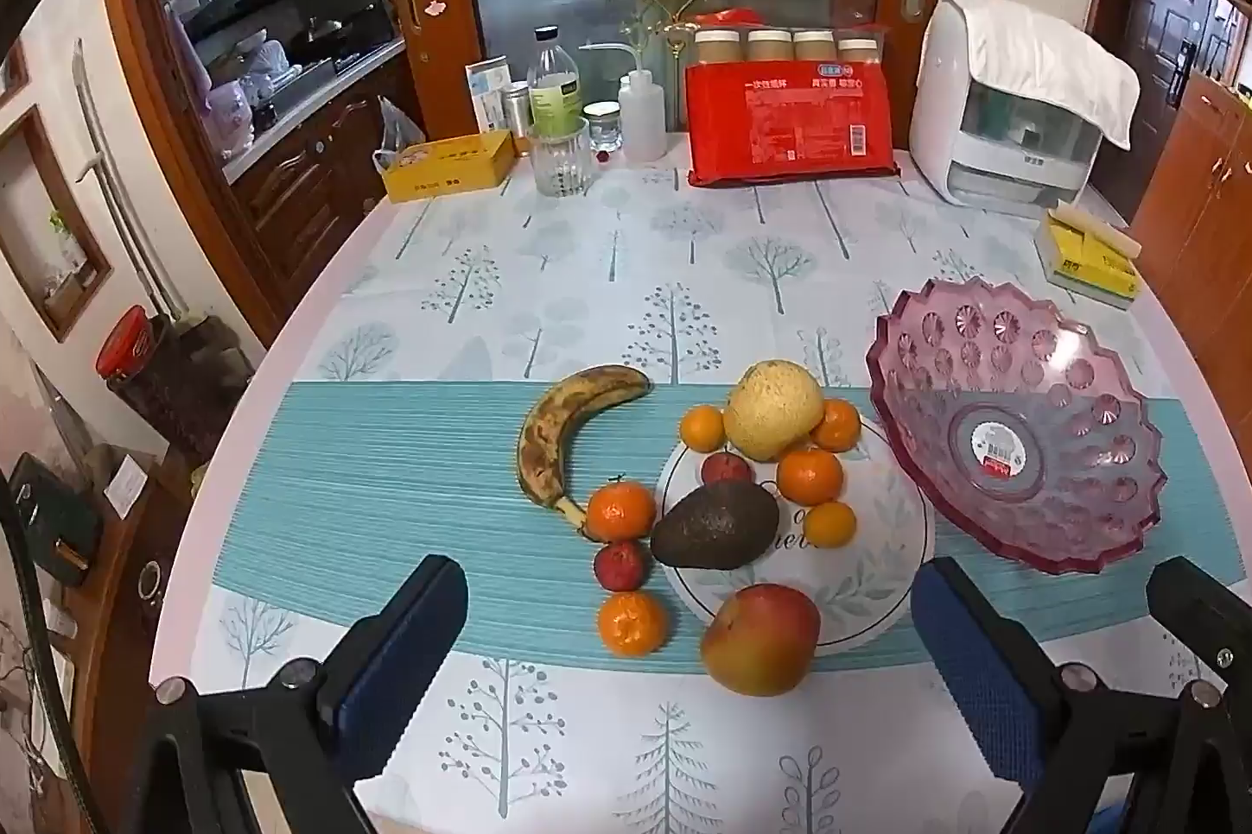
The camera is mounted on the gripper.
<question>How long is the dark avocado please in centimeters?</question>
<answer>8 cm</answer>
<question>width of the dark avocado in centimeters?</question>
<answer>5 cm</answer>
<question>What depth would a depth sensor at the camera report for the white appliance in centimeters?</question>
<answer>49 cm</answer>
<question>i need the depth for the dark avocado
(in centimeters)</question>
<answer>32 cm</answer>
